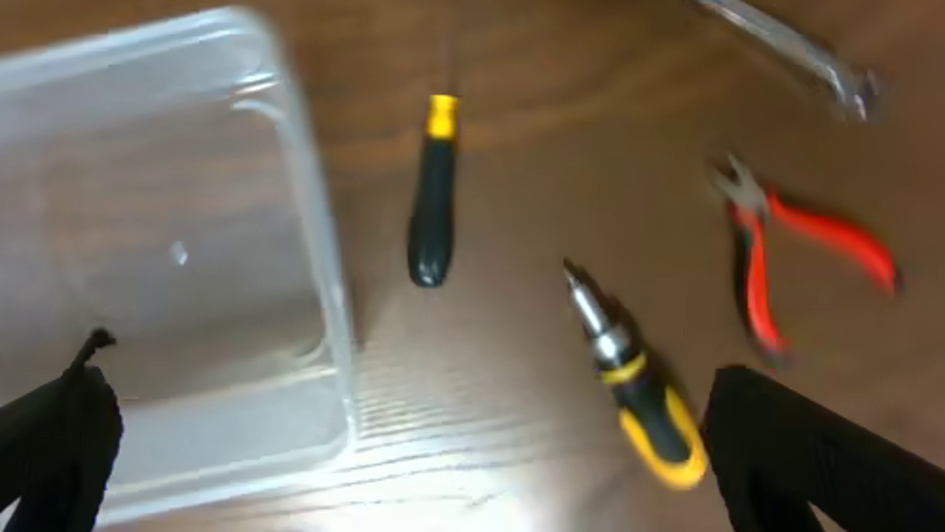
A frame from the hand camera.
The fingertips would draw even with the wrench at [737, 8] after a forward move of 0.258 m.
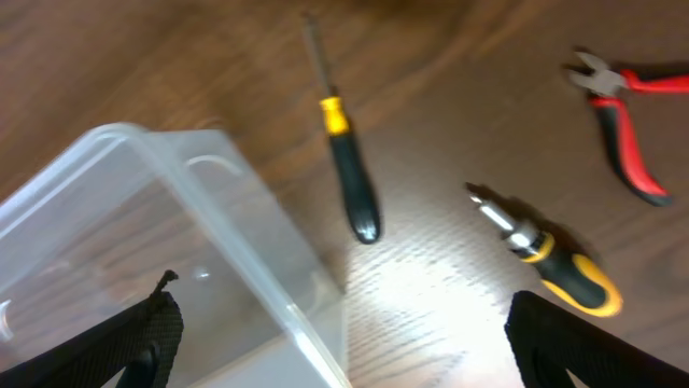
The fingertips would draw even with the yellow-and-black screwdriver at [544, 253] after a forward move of 0.112 m.
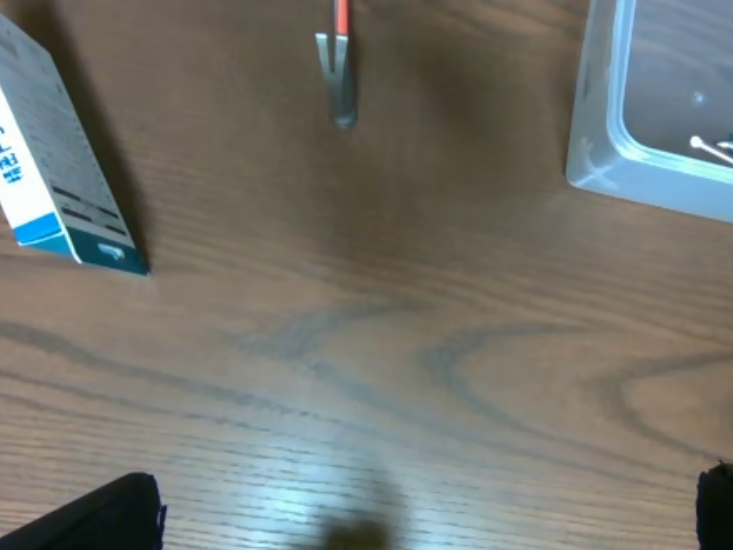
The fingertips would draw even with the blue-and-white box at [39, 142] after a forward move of 0.195 m.
